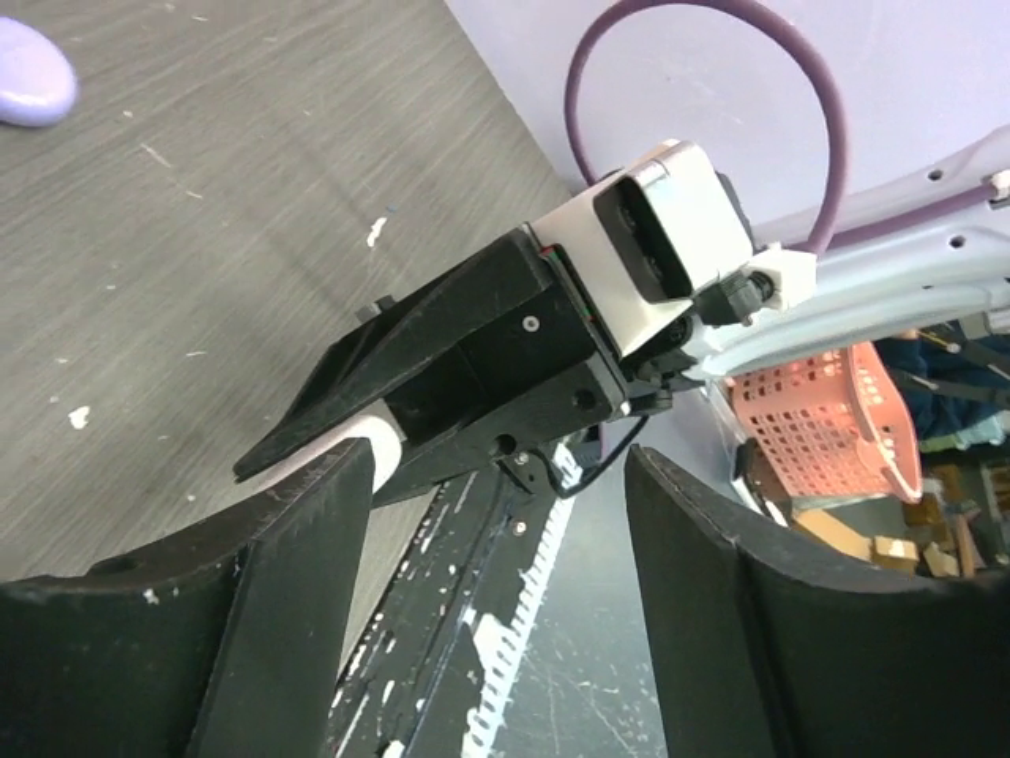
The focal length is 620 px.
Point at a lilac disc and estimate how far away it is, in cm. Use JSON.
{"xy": [37, 71], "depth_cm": 28.5}
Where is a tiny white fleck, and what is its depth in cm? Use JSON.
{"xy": [79, 417], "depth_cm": 28.1}
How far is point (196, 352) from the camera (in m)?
0.329
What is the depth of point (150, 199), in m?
0.330
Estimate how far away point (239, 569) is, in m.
0.075
